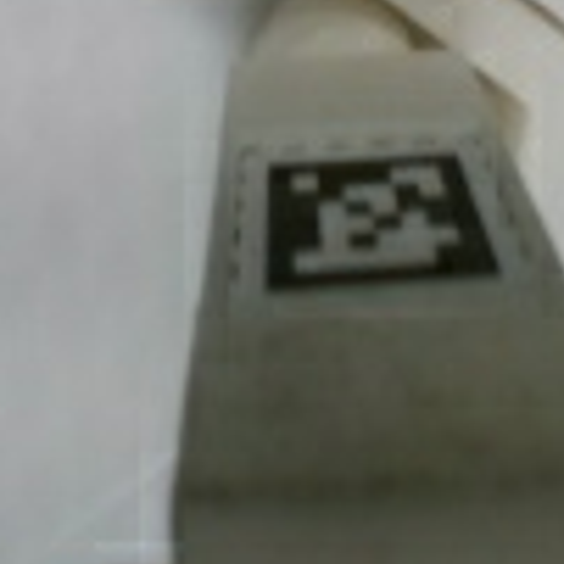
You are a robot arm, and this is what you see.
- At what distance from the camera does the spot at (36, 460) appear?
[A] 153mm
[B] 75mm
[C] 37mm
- A
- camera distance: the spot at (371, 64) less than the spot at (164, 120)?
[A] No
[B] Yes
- B
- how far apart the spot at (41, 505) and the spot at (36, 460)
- 5mm
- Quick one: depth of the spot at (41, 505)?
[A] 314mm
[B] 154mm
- B
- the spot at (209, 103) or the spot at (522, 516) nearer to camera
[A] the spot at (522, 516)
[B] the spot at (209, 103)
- A
